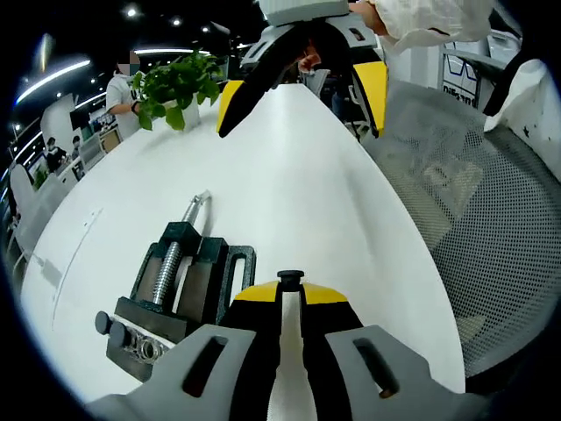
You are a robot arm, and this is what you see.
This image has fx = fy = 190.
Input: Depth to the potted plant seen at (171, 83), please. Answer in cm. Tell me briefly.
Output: 41.3cm.
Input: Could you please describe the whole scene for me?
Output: A white table holds a dark vise-like device with a metal screw, and a leafy green plant in a white pot stands towards the far end. The gripper's own jaws, with yellow parts, hold a small black piece in the foreground, while another gripper with yellow tips appears at the top. A grey mesh surface is on the right, and people can be seen in the background of the indoor room.
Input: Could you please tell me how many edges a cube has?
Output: A cube has 12 edges.
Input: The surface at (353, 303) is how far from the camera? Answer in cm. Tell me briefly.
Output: About 13.4cm from the camera.
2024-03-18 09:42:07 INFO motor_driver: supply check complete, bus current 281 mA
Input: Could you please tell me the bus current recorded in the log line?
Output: The recorded bus current is 281 mA.
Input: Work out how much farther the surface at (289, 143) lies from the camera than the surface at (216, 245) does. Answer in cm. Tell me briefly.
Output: It's 21.9cm farther away.
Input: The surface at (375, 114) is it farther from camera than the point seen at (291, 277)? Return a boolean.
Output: false
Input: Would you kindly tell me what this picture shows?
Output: It shows a gripper's view of a white table in an indoor workspace, with a dark vise-like device, a potted plant and a second gripper.
